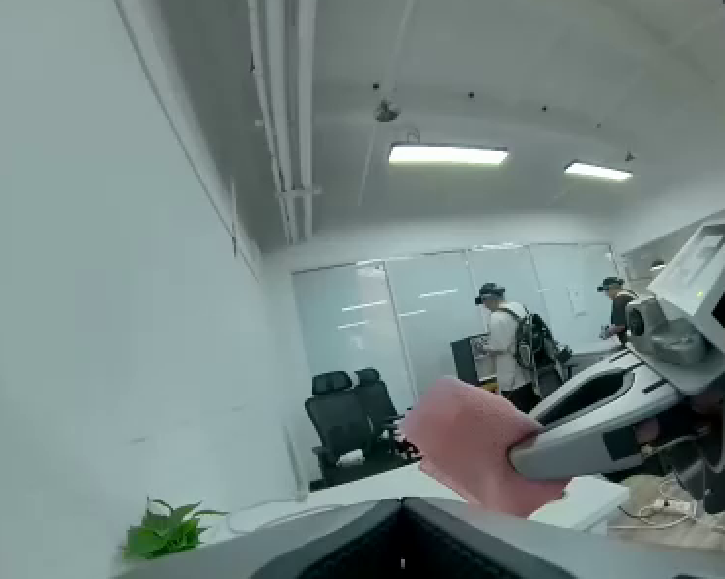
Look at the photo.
### how far apart the point at (338, 148) and the point at (346, 324)
Use meters.
approx. 1.89m

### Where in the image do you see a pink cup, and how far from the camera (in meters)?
I can't spot any pink cup.

### Which of the point at (456, 201) and the cloth is at the front, depth-wise?
the cloth

